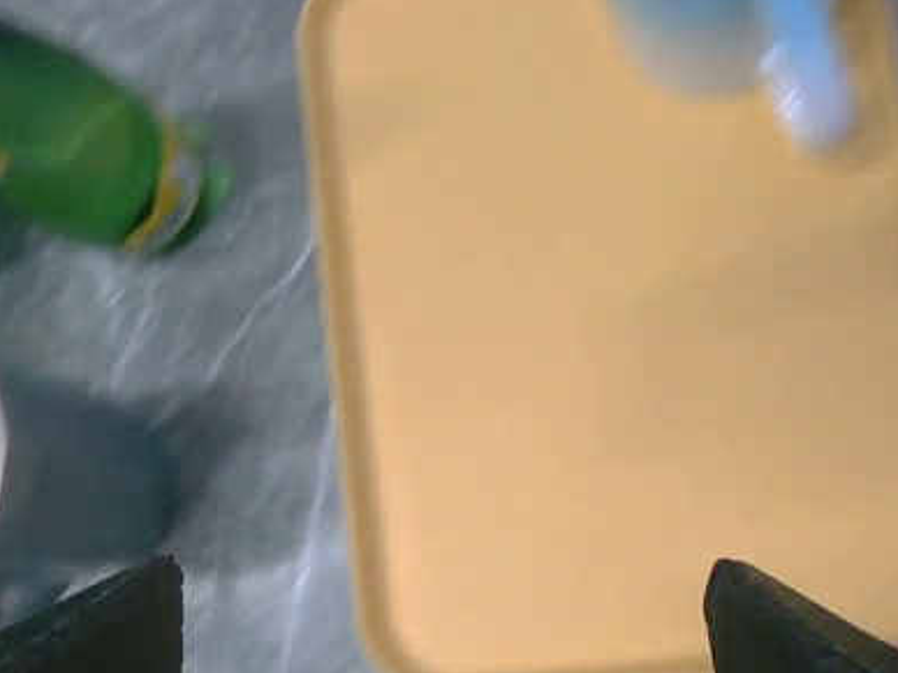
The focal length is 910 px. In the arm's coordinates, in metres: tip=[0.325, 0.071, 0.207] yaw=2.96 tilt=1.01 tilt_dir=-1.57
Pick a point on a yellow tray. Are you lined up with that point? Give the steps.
Yellow tray: pixel (639, 341)
Spot straight below the gripper: (615, 573)
Error right in the image ~ 0.011 m
Error up in the image ~ 0.086 m
Image right, in the arm's axes = (cos(yaw), sin(yaw)) = (cos(2.96), sin(2.96)) = (-0.984, 0.181)
Image up, in the arm's axes = (-sin(yaw), cos(yaw)) = (-0.181, -0.984)
Move = error right * image right + error up * image up = 0.011 * (-0.984, 0.181) + 0.086 * (-0.181, -0.984) = (-0.026, -0.083) m
Target = tip + move = (0.325, 0.071) + (-0.026, -0.083) = (0.299, -0.012) m
Length of the move = sqrt((-0.026)**2 + (-0.083)**2) = 0.087 m
Lined up (within 0.02 m)? 0.087 >= 0.02, so no
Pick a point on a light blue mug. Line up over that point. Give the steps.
Light blue mug: pixel (723, 1)
Spot straight below the gripper: (615, 573)
Error right in the image ~ 0.046 m
Error up in the image ~ 0.176 m
Image right, in the arm's axes = (cos(yaw), sin(yaw)) = (cos(2.96), sin(2.96)) = (-0.984, 0.181)
Image up, in the arm's axes = (-sin(yaw), cos(yaw)) = (-0.181, -0.984)
Move = error right * image right + error up * image up = 0.046 * (-0.984, 0.181) + 0.176 * (-0.181, -0.984) = (-0.077, -0.165) m
Target = tip + move = (0.325, 0.071) + (-0.077, -0.165) = (0.248, -0.094) m
Length of the move = sqrt((-0.077)**2 + (-0.165)**2) = 0.182 m
Already lined up (within 0.02 m)? 0.182 >= 0.02, so no
